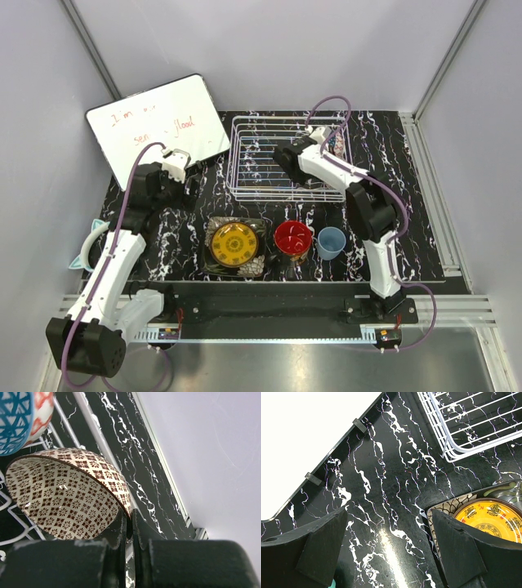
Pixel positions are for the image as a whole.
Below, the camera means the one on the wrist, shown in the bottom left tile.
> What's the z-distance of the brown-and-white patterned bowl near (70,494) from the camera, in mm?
183
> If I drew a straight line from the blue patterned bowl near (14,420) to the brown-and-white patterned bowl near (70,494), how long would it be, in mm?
86
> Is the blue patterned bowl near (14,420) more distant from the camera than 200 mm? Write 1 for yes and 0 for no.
0
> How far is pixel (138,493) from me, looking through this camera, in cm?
36.6
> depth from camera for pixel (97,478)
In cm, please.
10.6
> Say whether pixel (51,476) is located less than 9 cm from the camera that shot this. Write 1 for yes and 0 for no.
0
